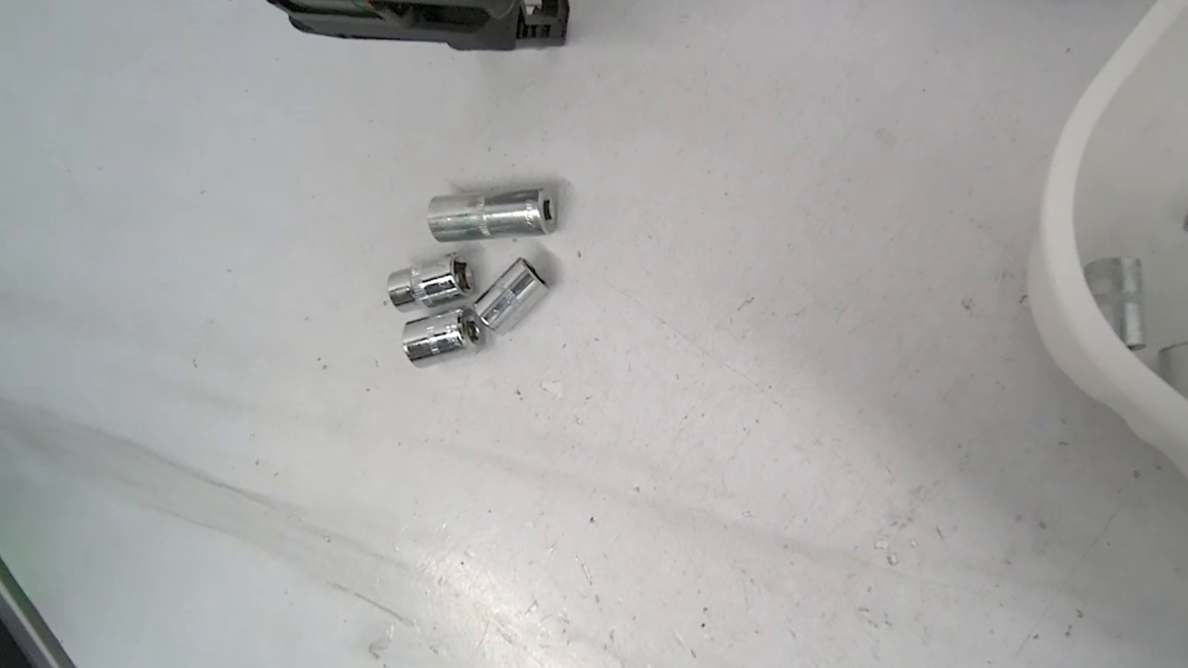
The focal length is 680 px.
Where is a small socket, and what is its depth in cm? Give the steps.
Location: (425, 287)
Opposite edges: (388, 297), (470, 273)
Size in pixels = √((470 − 388)² + (297 − 273)²) = 85 px
Real size ≈ 3.3 cm
Distance = focal length × real size ÷ size in pixels = 680 × 3.3 ÷ 85 = 26.4 cm
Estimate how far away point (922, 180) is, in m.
0.227
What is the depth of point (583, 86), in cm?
26.6
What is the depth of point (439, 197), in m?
0.279
